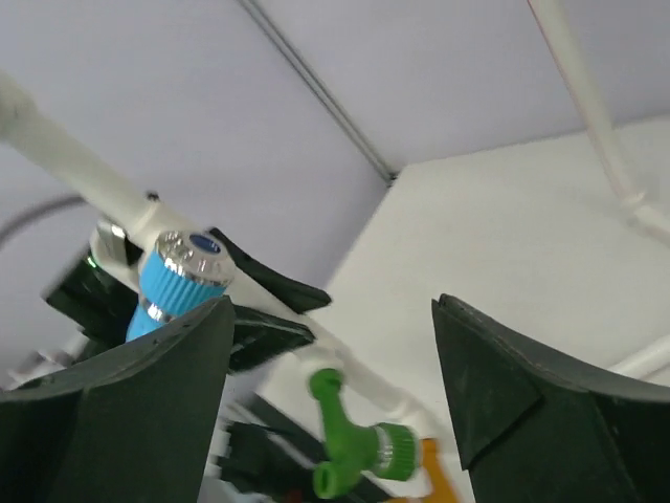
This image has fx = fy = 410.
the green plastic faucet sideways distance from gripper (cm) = right 3
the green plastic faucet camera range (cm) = 27
